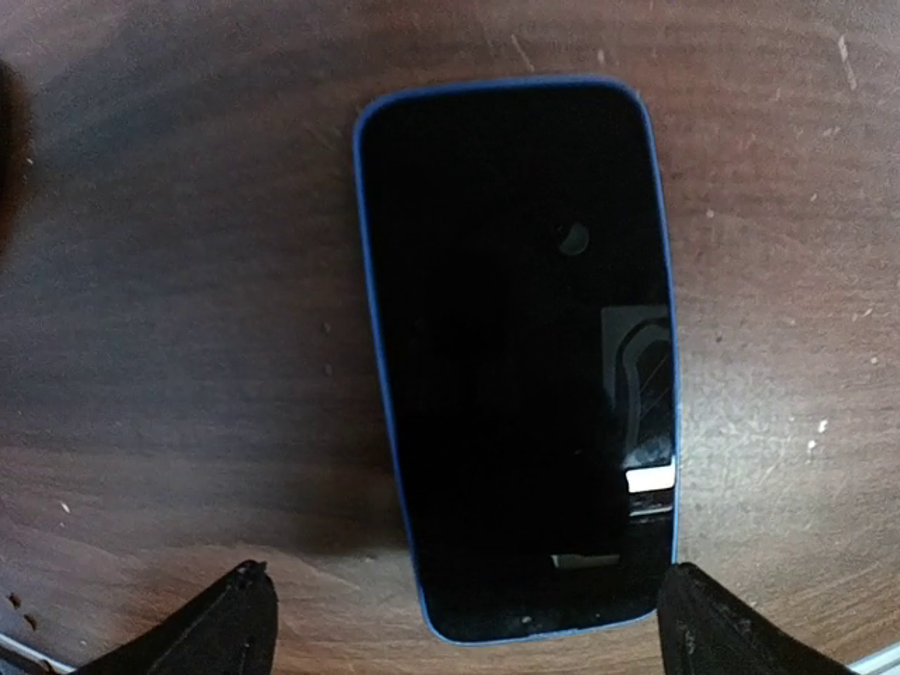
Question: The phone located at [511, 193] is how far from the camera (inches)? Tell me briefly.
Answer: The phone located at [511, 193] has a depth from the camera of 4.2 inches.

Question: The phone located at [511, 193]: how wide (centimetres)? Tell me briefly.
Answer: A grasp on the phone located at [511, 193] requires a jaw opening of about 7.2 centimetres.

